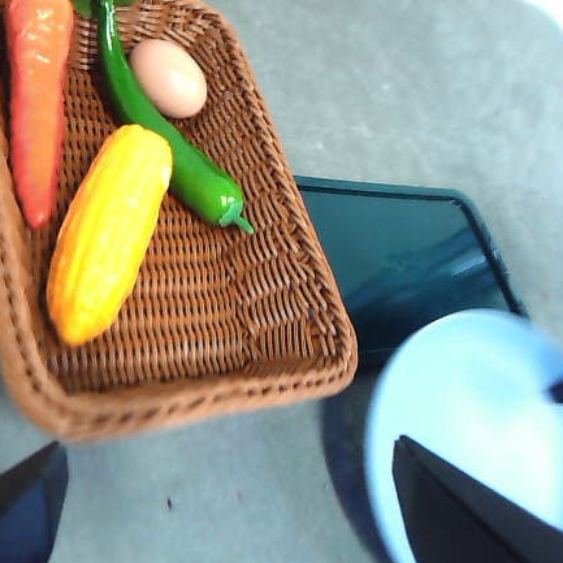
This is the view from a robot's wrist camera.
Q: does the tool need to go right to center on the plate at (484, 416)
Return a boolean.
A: true
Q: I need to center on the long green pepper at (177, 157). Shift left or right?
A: Easy: left.
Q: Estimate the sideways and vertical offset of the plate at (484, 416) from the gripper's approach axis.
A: Aligning the claw with the plate at (484, 416) in the gripper's frame takes 0.19 m to the right and 0.16 m down.
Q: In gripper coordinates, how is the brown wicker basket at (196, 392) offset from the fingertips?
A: You'd move 0.02 m to the left, 0.06 m down and 0.14 m forward.
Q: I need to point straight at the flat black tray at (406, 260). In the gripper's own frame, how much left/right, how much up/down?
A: The alignment correction needed for the flat black tray at (406, 260) in gripper coordinates is 0.15 m to the right and 0.06 m down.
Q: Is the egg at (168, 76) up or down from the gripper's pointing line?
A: To aim directly at the egg at (168, 76), the end effector must shift, in its own frame, up.
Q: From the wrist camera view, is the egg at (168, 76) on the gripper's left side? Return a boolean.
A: true
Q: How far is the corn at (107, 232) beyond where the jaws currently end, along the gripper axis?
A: That'd be 0.20 m.
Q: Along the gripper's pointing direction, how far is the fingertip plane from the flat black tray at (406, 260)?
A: Still 0.39 m.
